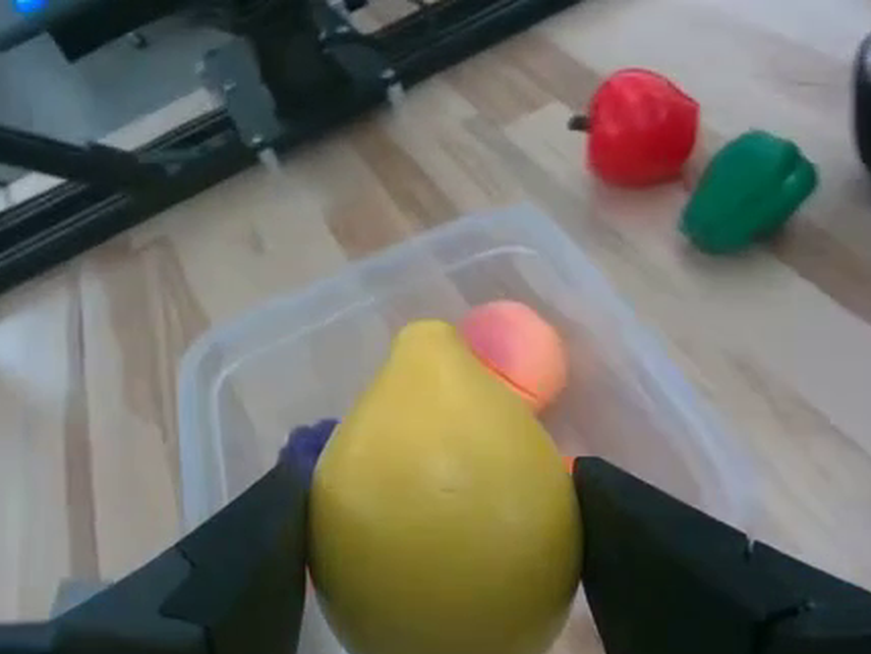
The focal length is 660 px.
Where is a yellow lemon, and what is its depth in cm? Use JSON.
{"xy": [444, 518], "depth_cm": 8.7}
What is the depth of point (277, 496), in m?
0.090
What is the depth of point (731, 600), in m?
0.063
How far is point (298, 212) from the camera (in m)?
0.451
